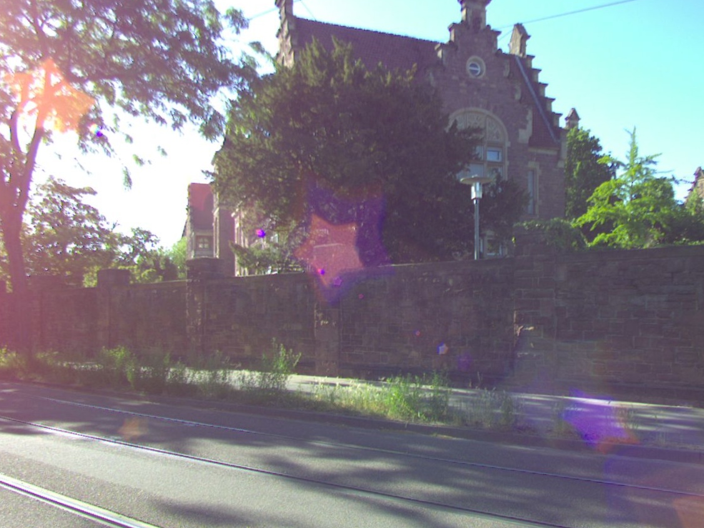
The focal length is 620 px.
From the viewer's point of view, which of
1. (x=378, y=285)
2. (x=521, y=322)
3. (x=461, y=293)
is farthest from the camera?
(x=378, y=285)

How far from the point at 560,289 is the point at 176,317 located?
11.0 metres

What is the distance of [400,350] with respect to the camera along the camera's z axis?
12.2 m

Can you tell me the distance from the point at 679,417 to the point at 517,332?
10.1ft

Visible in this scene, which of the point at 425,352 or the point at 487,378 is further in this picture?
the point at 425,352

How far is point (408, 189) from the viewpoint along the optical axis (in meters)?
17.0

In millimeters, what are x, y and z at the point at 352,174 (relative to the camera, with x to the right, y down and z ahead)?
(20, -2291, 16798)

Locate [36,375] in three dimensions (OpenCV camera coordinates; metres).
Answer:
(-7.49, 2.58, 15.07)

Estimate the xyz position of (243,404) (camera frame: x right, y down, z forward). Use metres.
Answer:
(-1.73, 2.20, 9.98)

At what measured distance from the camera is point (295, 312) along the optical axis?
14.2 meters

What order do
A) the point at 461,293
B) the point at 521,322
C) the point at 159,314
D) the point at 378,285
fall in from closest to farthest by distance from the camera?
the point at 521,322 < the point at 461,293 < the point at 378,285 < the point at 159,314

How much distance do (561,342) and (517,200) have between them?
32.0ft

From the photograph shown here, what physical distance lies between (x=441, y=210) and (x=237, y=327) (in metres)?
8.73

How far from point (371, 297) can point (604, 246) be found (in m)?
4.66

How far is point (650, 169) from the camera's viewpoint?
4496cm

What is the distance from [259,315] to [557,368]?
7.49 metres

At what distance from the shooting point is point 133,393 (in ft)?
38.5

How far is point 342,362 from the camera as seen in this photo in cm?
1316

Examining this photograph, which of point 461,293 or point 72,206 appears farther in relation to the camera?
point 72,206

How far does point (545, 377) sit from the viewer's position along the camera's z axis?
1006cm

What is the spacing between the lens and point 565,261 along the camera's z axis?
10059 millimetres

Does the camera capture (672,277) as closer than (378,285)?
Yes

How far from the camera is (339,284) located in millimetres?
13273
